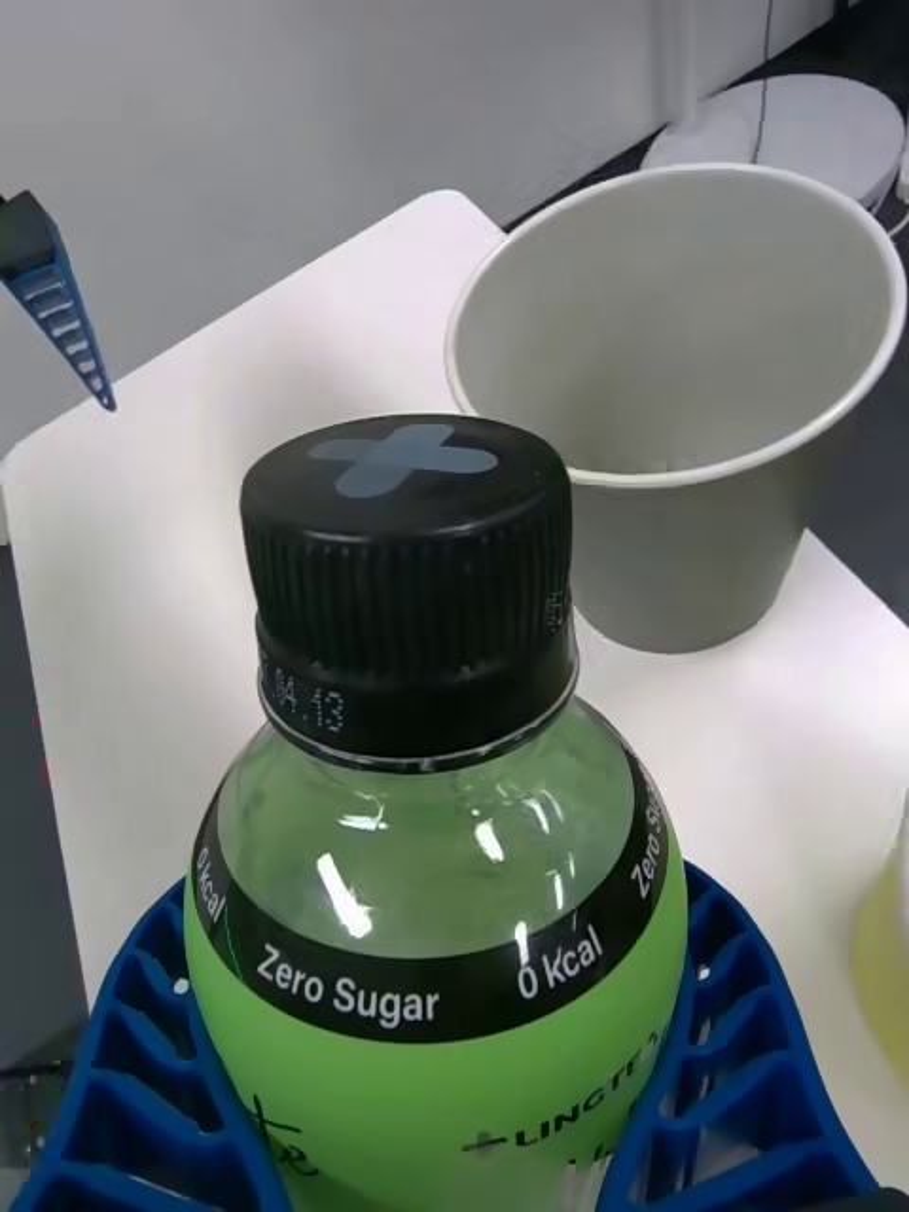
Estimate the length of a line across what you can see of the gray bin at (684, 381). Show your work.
True size ≈ 19.7 cm
Opposite edges: (465, 290), (818, 461)
Apparent size = √((818 - 465)² + (461 - 290)²) = 392 px
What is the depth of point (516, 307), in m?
0.42
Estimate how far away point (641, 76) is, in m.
1.79
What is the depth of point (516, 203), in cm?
188.7
